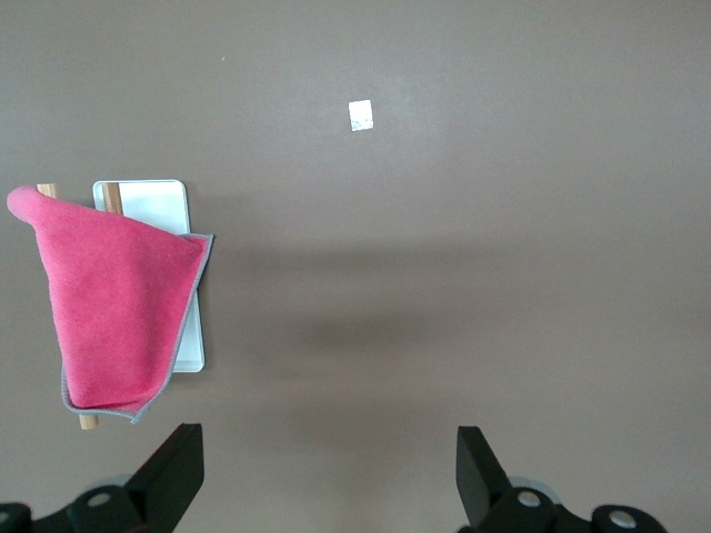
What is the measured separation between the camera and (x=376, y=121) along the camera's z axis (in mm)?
484

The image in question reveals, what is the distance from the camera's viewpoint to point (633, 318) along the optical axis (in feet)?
1.74

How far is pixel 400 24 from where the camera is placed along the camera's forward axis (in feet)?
1.51

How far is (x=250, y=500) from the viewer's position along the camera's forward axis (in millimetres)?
599

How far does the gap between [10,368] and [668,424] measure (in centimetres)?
86.9

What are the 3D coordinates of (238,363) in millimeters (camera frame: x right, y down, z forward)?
(-155, 119, 553)

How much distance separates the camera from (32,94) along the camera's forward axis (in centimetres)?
48.4

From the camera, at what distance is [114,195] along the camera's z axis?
1.335 ft

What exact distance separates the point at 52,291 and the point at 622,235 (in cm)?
60.8

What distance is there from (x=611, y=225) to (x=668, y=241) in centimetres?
7.2

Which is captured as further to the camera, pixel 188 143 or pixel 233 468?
pixel 233 468

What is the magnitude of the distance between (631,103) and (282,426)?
0.57 metres

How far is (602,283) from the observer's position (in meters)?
0.52

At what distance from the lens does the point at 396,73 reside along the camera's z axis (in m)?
0.47

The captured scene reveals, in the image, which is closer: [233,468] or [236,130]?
[236,130]

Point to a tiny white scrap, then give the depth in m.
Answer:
(361, 114), 0.482 m

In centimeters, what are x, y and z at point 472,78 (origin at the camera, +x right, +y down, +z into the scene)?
(12.5, -21.3, 47.2)
